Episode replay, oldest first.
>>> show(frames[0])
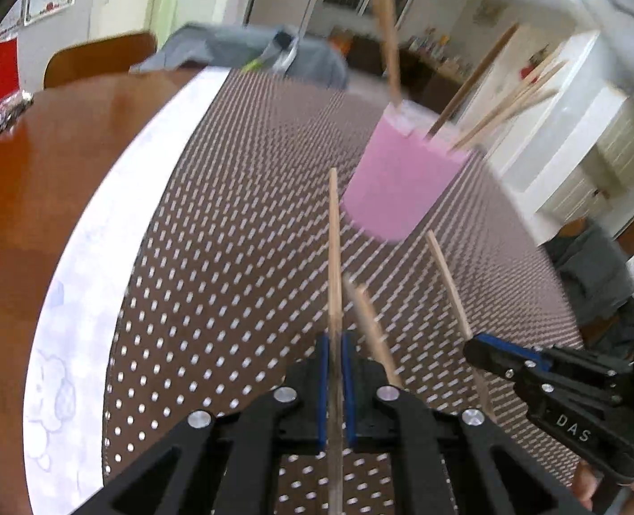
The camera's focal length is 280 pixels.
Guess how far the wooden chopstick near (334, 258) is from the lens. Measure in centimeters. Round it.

16

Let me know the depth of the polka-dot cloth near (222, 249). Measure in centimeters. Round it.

22

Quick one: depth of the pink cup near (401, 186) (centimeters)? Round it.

21

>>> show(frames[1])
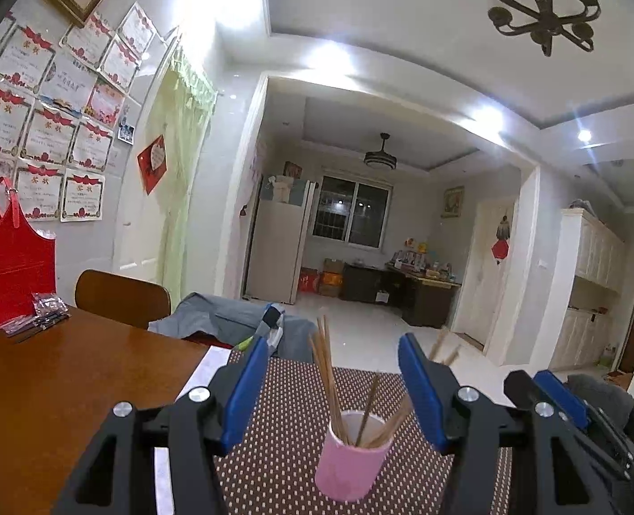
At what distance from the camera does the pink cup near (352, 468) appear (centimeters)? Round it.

24

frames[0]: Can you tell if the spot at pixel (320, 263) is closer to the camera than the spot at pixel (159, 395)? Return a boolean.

false

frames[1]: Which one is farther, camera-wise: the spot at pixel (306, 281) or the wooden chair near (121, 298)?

spot at pixel (306, 281)

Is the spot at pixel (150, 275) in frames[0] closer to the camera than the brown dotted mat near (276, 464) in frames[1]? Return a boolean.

true

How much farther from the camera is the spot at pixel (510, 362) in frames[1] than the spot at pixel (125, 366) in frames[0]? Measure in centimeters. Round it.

233

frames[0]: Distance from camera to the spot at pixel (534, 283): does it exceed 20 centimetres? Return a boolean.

true

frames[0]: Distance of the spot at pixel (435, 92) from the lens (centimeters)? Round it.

283

